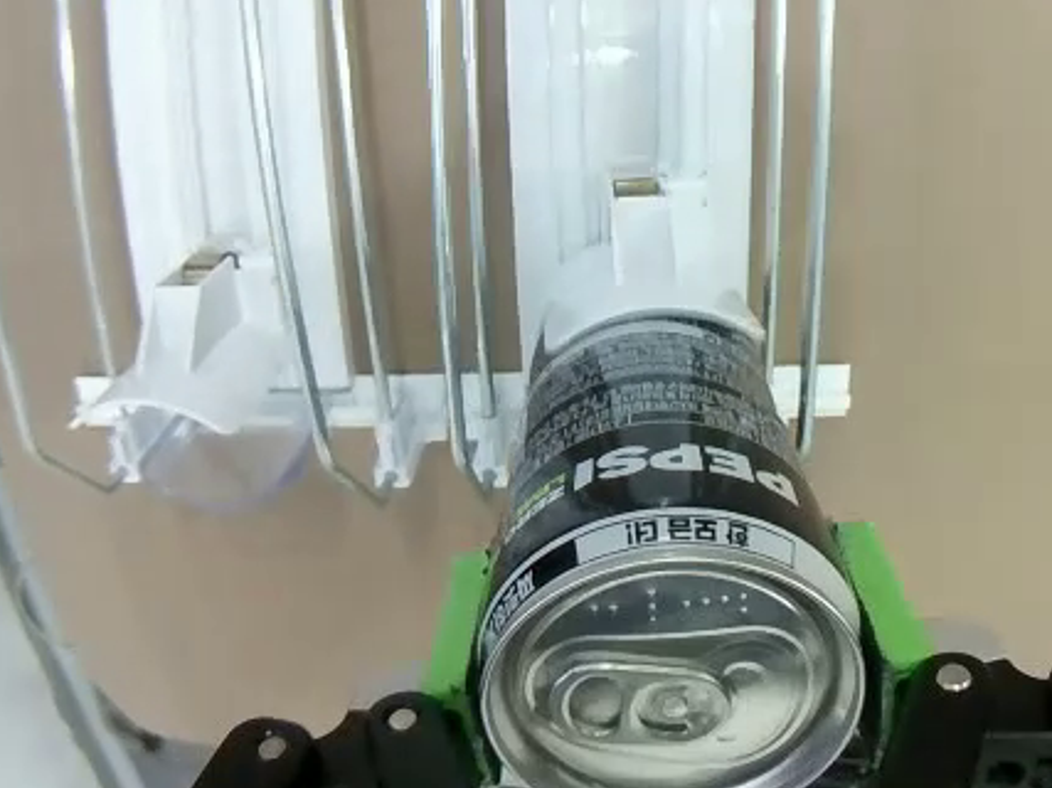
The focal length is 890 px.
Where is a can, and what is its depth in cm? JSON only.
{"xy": [668, 653], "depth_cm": 11.1}
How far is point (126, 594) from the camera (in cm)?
28.8
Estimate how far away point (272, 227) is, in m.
0.237
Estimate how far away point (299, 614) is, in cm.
29.3
